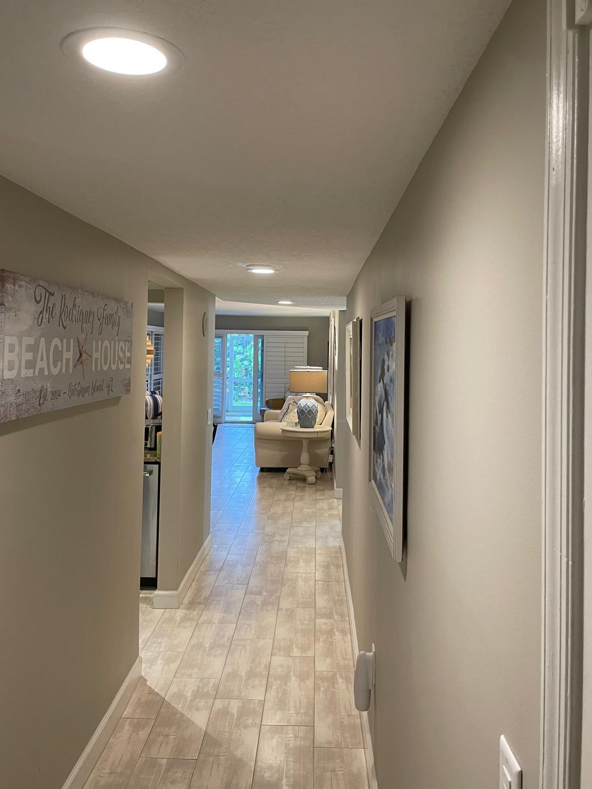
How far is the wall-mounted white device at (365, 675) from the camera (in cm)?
252.7
